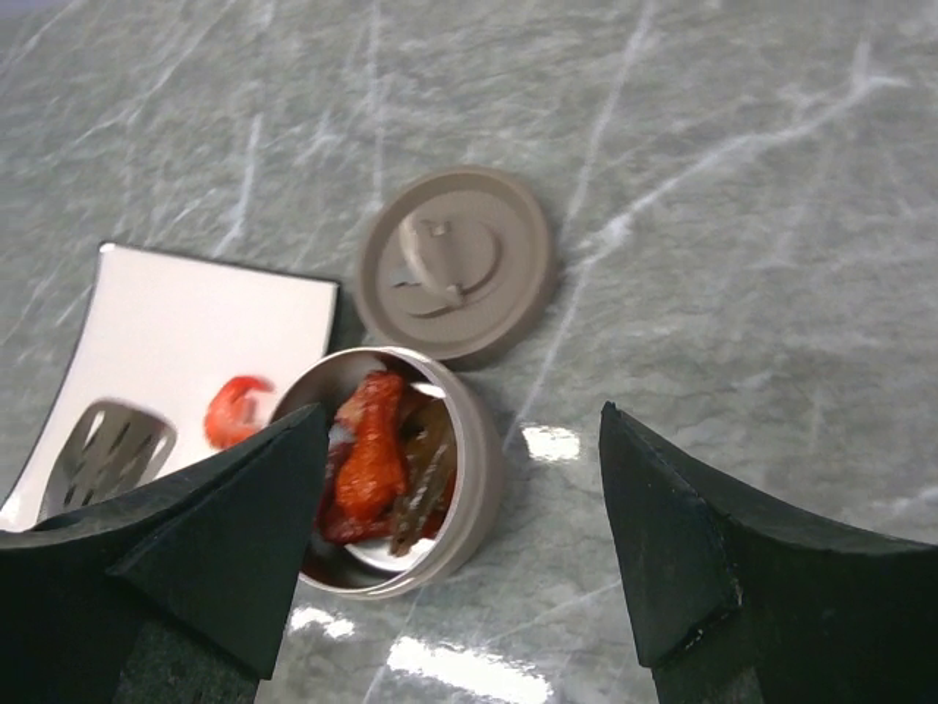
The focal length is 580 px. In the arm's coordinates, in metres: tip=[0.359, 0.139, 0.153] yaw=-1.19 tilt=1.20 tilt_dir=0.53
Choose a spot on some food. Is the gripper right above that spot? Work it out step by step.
Food: at (229, 424)
Going straight down, the gripper lands at: (580, 470)
Offset right in the image ≈ -0.202 m
Offset up in the image ≈ 0.031 m
Image right, in the arm's axes = (cos(yaw), sin(yaw)) = (cos(-1.19), sin(-1.19)) = (0.372, -0.928)
Image up, in the arm's axes = (-sin(yaw), cos(yaw)) = (0.928, 0.372)
Move = offset right × image right + offset up × image up = -0.202 × (0.372, -0.928) + 0.031 × (0.928, 0.372) = (-0.046, 0.199) m
Target = tip + move = (0.359, 0.139) + (-0.046, 0.199) = (0.313, 0.338) m
Length of the move = √((-0.046)² + 0.199²) = 0.204 m
Lined up (within 0.02 m)? 0.204 ≥ 0.02, so no
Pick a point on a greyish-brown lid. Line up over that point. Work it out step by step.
Greyish-brown lid: at (458, 263)
Going straight down, the gripper lands at: (580, 470)
Offset right in the image ≈ -0.057 m
Offset up in the image ≈ 0.111 m
Image right, in the arm's axes = (cos(yaw), sin(yaw)) = (cos(-1.19), sin(-1.19)) = (0.372, -0.928)
Image up, in the arm's axes = (-sin(yaw), cos(yaw)) = (0.928, 0.372)
Move = offset right × image right + offset up × image up = -0.057 × (0.372, -0.928) + 0.111 × (0.928, 0.372) = (0.082, 0.094) m
Target = tip + move = (0.359, 0.139) + (0.082, 0.094) = (0.441, 0.233) m
Length of the move = √(0.082² + 0.094²) = 0.125 m
Lined up already (within 0.02 m)? 0.125 ≥ 0.02, so no
